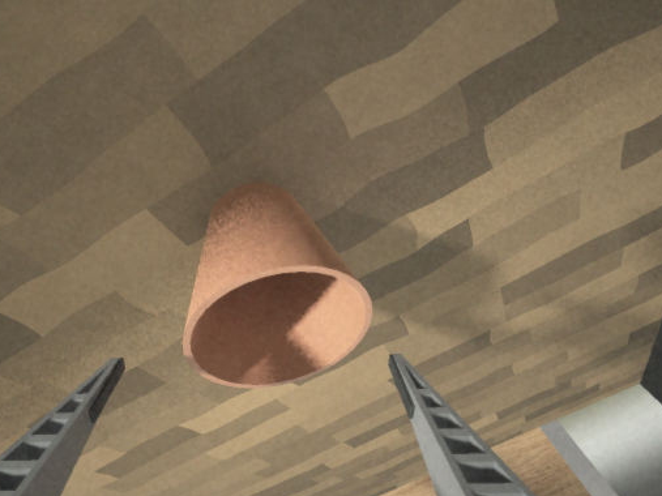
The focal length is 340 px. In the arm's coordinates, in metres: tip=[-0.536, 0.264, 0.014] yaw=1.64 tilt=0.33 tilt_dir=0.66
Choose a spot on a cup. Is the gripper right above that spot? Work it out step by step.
Cup: pixel (276, 308)
Where the gripper would land: (235, 218)
Offset right in the image ≈ 0.016 m
Offset up in the image ≈ -0.040 m
Image right, in the arm's axes = (cos(yaw), sin(yaw)) = (cos(1.64), sin(1.64)) = (-0.069, 0.998)
Image up, in the arm's axes = (-sin(yaw), cos(yaw)) = (-0.998, -0.069)
Move = offset right · image right + offset up · image up = 0.016 · (-0.069, 0.998) + (-0.040) · (-0.998, -0.069) = (0.039, 0.019) m
New position = tip + move = (-0.536, 0.264) + (0.039, 0.019) = (-0.497, 0.283) m
Distance to move = √(0.039² + 0.019²) = 0.043 m
Lined up (within 0.02 m)? 0.043 ≥ 0.02, so no
